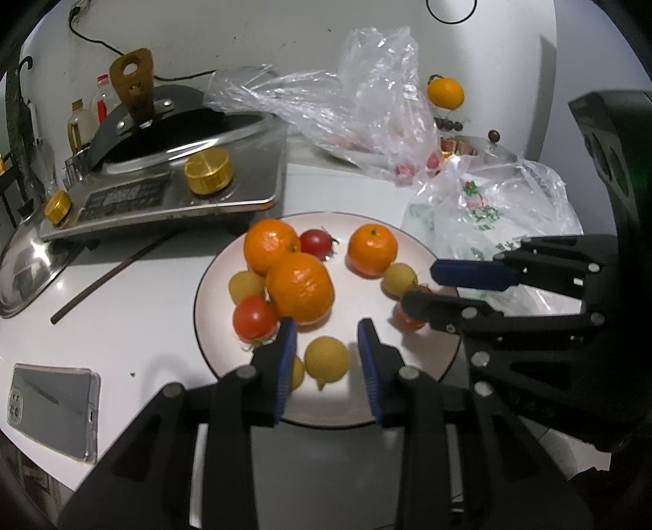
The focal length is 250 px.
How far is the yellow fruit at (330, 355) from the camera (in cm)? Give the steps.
Actual size ≈ 2.5 cm
Endpoints: (311, 377), (342, 342)
Size in the image = sqrt((342 - 311)^2 + (377 - 342)^2) = 47 px
Distance = focal length * actual size / size in the image = 250 * 2.5 / 47 = 13.3 cm
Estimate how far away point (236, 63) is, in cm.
42.5
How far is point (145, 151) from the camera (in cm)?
22.3
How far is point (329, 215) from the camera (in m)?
0.221
